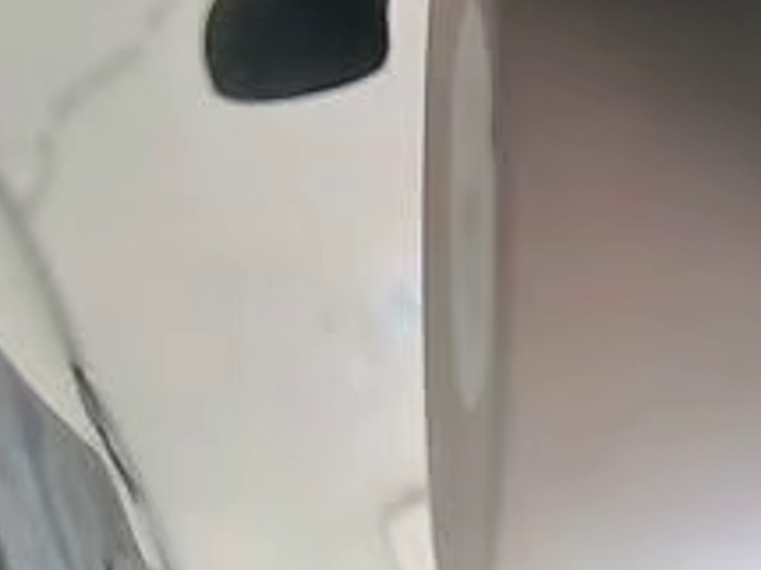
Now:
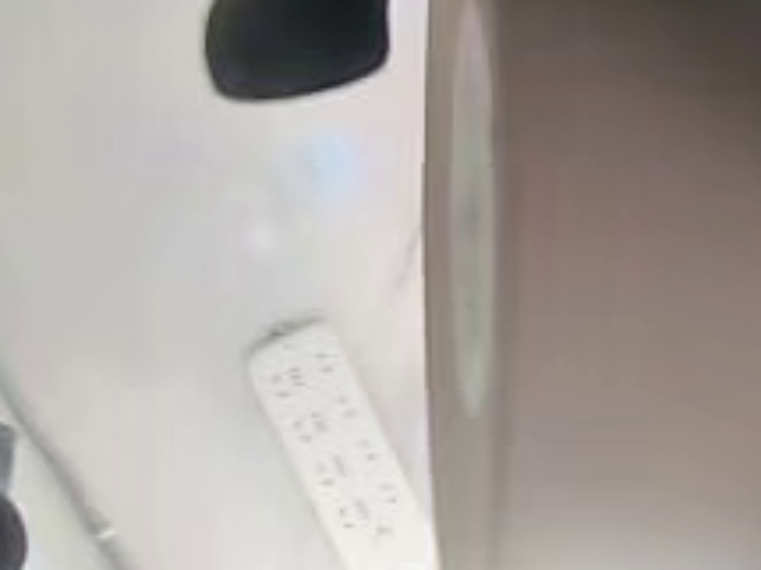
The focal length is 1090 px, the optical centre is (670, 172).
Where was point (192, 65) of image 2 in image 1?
[360, 230]
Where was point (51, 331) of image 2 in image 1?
[206, 484]
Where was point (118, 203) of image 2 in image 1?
[280, 361]
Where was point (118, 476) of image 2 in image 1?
out of view
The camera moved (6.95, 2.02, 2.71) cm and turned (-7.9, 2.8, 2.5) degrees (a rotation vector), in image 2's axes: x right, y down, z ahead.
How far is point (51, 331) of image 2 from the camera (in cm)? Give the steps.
Match in image 1: (206, 484)
Lens distortion: small
With the camera's turn undone = (206, 484) rotated by (7.9, -2.8, -2.5) degrees = (168, 352)
Shift in x = 168 - 51 = 117 px
Pixels from centre = 168 - 670 = -502 px
Depth = (focal length * move right - pixels from centre * move ahead) / shift = (1090 * 6.95 - (-502) * 2.71) / 117 = (7575.5 - (-1360.42)) / 117 = 8935.92 / 117 = 76.4 cm
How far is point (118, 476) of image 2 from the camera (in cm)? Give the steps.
Match in image 1: out of view, so can't triangulate
Depth by eye ~ 79.2 cm
